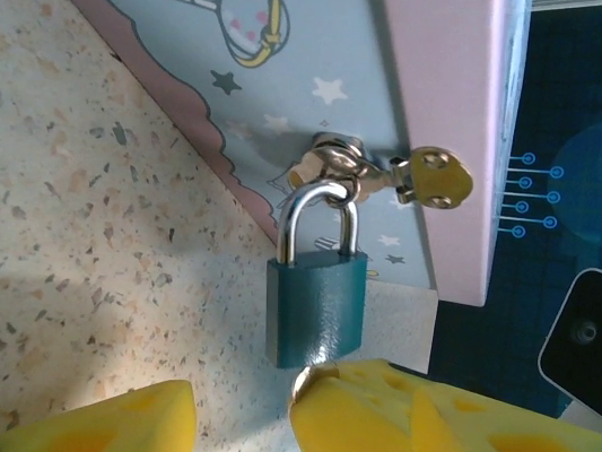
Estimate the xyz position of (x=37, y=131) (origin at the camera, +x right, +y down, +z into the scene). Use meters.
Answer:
(-0.048, -0.017, 0.080)

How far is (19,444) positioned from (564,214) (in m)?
0.702

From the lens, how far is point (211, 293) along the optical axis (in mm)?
133

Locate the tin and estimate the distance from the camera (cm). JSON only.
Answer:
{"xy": [307, 40], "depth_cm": 7.2}

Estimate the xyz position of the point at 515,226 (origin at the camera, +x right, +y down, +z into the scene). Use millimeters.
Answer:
(317, 1, 650)

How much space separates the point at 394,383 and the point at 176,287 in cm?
6.9

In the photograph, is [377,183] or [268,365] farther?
[268,365]

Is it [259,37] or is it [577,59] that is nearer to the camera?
[259,37]

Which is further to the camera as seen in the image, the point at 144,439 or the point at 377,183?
the point at 377,183

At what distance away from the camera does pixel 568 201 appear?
627 millimetres

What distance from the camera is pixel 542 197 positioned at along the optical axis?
642 millimetres

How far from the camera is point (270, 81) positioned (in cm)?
8.4

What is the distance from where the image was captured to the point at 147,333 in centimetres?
11.0

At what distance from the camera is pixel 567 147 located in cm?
64.0

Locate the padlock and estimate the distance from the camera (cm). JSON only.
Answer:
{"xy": [316, 305], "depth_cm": 9.7}

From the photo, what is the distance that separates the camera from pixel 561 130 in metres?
0.646

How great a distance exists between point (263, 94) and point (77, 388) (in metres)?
0.074

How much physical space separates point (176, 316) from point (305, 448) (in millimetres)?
48

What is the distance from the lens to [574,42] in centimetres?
65.8
